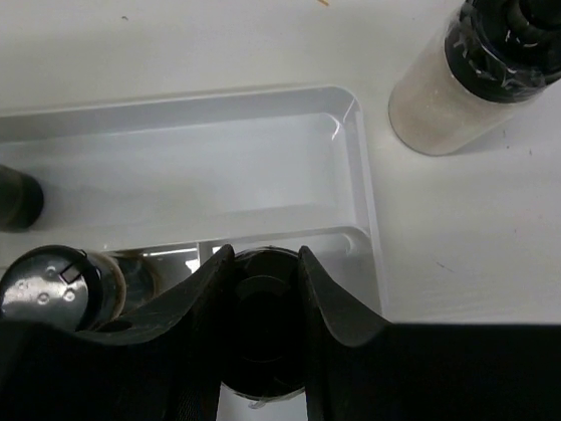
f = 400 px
Q: What's the distance from my viewpoint to the white bottle at x=469, y=83? Roughly is fine.
A: Depth: 19 cm.
Q: Which of the small dark-brown bottle at x=46, y=284 or the black-capped bottle at x=262, y=335 is the shorter distance from the camera?
A: The black-capped bottle is in front.
Q: Calculate the distance from the white bottle at x=469, y=83 to the point at x=204, y=69. Roughly is fine.
A: About 18 cm.
Q: What's the as-the-crow-flies distance from the point at x=295, y=186 to the black-capped bottle at x=262, y=335? Roughly is fine.
A: Approximately 16 cm.
